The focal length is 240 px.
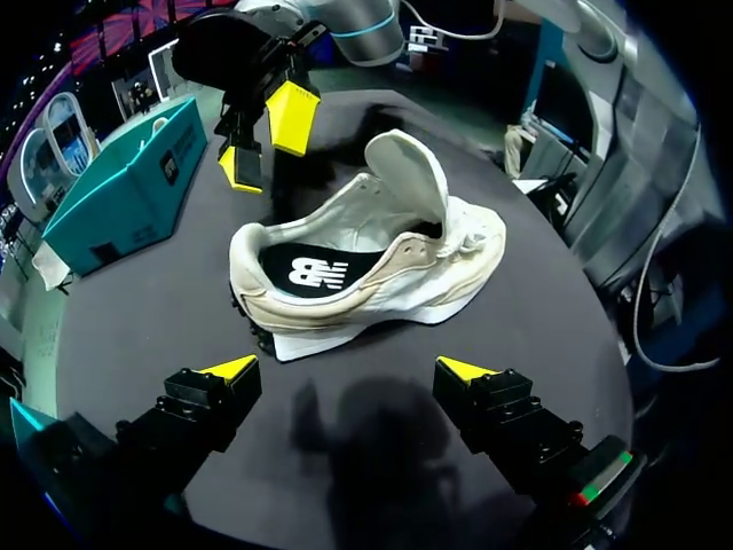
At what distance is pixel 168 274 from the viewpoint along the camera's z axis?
25.8 centimetres

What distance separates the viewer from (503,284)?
0.847ft

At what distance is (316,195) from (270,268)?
0.203m

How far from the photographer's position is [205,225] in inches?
12.09

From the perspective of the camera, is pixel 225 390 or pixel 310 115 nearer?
pixel 225 390

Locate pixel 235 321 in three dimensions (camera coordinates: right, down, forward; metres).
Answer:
(-0.130, 0.050, 0.230)

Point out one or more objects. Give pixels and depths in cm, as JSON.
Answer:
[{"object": "sneaker", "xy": [378, 270], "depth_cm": 15.1}, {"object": "black insole", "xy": [307, 272], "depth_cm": 18.3}]

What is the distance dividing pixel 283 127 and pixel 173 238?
310 mm

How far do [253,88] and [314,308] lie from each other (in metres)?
0.169

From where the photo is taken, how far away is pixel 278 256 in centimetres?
17.7

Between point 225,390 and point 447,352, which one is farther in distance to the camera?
point 447,352

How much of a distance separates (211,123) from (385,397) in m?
0.876

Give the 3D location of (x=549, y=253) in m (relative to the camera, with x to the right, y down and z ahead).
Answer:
(0.294, -0.032, 0.288)

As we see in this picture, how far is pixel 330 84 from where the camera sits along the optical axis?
281.6 centimetres

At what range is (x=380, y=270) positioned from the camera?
0.152 meters

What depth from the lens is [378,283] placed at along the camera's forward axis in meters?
0.156

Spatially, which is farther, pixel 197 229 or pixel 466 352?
pixel 197 229

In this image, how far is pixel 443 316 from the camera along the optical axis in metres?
0.224
